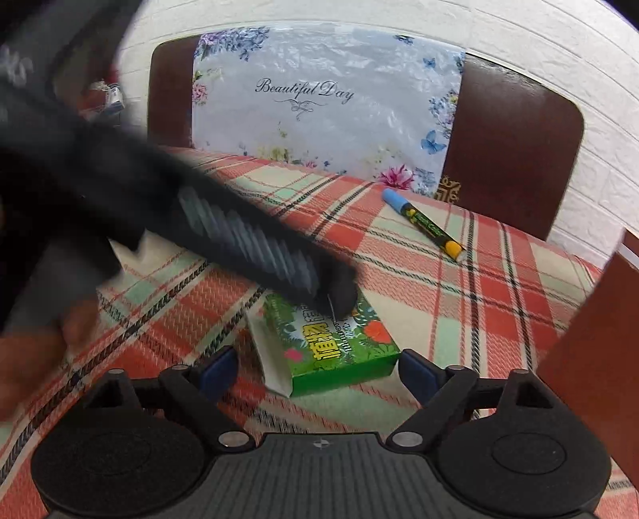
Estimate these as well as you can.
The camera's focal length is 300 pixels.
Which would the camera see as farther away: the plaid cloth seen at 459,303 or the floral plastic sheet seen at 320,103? floral plastic sheet
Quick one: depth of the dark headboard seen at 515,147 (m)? 0.354
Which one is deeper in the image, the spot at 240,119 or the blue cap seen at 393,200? spot at 240,119
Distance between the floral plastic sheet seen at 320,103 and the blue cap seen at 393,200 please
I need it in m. 0.227
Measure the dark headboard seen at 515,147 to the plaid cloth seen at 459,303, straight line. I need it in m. 0.322
